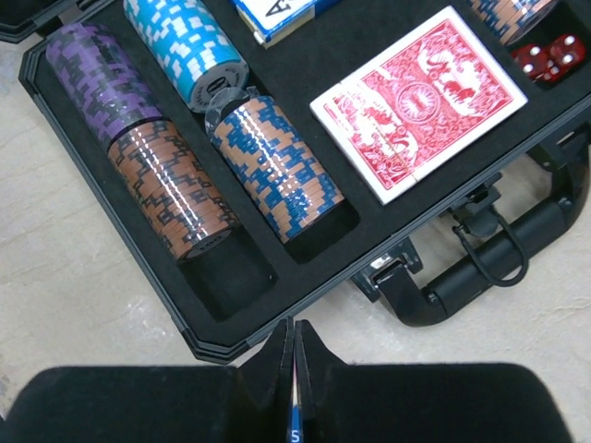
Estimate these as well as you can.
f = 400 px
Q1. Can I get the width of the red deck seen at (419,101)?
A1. 9.1 centimetres

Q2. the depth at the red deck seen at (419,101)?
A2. 20.4 centimetres

